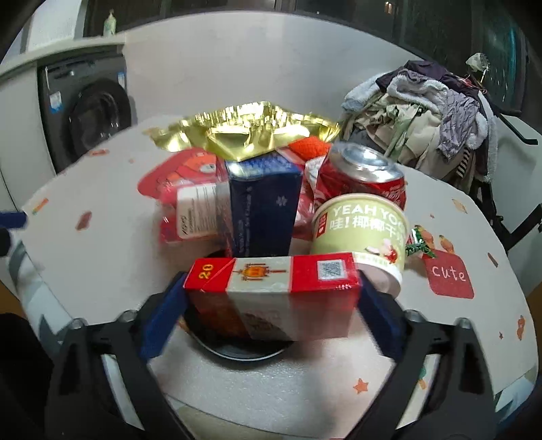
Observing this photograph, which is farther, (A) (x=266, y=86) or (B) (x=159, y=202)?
(A) (x=266, y=86)

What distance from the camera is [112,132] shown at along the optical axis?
82.6cm

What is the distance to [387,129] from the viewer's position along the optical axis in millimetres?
626

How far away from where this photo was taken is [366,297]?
8.5cm

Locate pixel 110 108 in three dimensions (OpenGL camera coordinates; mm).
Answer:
(-866, 582, -756)

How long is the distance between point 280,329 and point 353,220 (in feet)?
0.265

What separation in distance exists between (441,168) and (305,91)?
75.1 cm

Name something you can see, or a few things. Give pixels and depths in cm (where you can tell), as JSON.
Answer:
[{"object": "red soda can", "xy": [362, 179], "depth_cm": 13.4}, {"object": "candy wrapper", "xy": [418, 245], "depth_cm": 17.8}, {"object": "washing machine", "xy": [88, 112]}, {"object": "pink packet", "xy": [190, 210], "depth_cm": 20.6}, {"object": "green paper cup", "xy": [362, 230], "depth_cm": 12.0}, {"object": "dark blue carton", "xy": [264, 210], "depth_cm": 11.3}]

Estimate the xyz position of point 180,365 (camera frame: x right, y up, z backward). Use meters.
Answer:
(-0.063, -0.102, -0.107)

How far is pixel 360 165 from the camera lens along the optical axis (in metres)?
0.140

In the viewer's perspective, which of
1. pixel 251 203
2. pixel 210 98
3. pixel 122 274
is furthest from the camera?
pixel 210 98

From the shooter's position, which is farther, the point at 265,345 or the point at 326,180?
the point at 326,180

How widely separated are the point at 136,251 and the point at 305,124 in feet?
0.618

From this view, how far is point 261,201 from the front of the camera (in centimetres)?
10.9

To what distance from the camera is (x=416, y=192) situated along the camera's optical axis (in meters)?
0.331

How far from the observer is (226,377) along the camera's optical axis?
10.6cm

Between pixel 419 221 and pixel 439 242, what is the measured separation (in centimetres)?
4.8

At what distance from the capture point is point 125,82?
2.652ft
